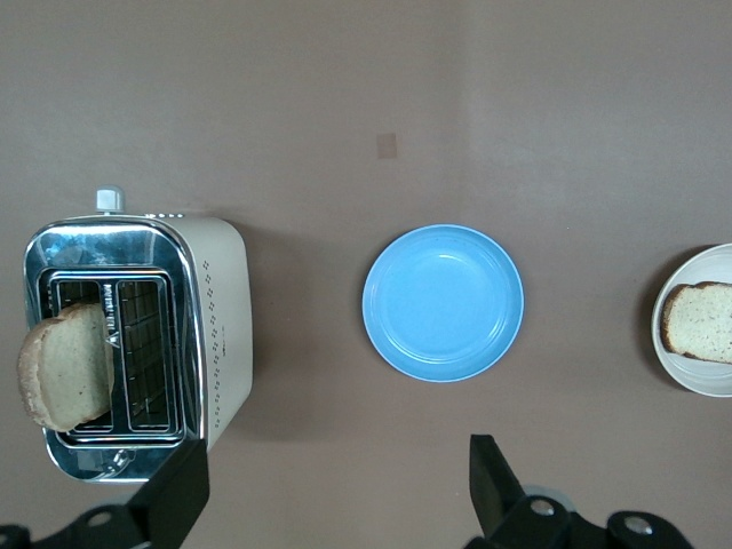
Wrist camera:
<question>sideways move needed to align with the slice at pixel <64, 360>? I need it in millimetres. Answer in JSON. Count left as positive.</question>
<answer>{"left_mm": 247}</answer>
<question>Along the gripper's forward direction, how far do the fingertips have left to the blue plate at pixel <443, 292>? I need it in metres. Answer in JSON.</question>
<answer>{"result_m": 0.395}</answer>
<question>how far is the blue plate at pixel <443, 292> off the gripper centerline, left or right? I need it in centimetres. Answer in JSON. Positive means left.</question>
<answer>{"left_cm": -10.2}</answer>
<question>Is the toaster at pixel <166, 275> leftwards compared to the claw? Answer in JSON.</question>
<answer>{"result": true}</answer>
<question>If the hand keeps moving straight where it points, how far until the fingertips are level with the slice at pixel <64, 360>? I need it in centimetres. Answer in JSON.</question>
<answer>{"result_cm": 20.4}</answer>
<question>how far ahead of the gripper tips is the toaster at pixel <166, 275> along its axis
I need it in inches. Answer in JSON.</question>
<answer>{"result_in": 8.7}</answer>
